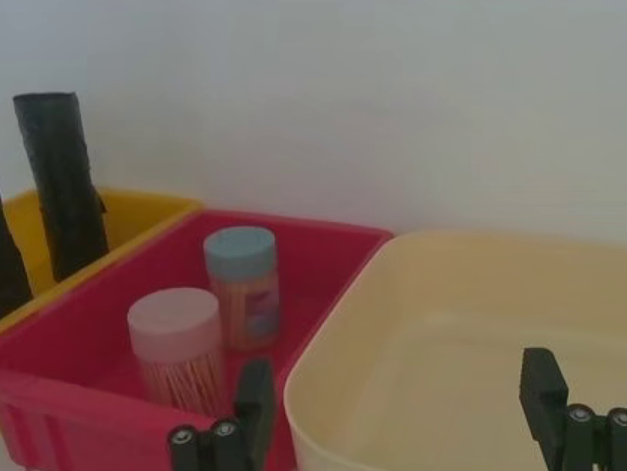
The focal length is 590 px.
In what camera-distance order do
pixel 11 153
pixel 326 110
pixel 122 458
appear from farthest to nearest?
pixel 11 153, pixel 326 110, pixel 122 458

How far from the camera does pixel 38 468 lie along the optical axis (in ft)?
1.110

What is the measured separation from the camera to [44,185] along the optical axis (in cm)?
47.8

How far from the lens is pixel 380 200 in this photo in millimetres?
462

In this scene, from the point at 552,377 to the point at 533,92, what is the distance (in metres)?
0.285

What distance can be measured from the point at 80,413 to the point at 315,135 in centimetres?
26.6

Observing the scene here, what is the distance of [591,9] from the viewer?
13.79 inches

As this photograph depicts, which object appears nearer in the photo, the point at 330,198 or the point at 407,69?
the point at 407,69

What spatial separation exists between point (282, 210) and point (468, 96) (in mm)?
181

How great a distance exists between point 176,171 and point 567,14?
341 millimetres

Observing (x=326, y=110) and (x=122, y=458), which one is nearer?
(x=122, y=458)

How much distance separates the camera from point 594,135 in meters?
0.381

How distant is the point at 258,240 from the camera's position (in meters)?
0.412

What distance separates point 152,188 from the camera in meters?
0.552

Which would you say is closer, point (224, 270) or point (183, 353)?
point (183, 353)

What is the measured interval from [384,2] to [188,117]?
0.194 meters

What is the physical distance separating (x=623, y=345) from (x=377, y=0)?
29.7 cm

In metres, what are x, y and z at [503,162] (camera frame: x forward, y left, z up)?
(0.414, -0.137, 0.053)

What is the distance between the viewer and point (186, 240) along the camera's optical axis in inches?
19.14

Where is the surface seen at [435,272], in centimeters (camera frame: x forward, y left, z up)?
(43.3, -9.1, -2.7)

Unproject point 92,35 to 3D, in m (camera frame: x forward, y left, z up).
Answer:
(0.518, 0.184, 0.168)

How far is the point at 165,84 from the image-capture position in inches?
19.91

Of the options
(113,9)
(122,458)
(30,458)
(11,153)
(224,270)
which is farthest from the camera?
(11,153)
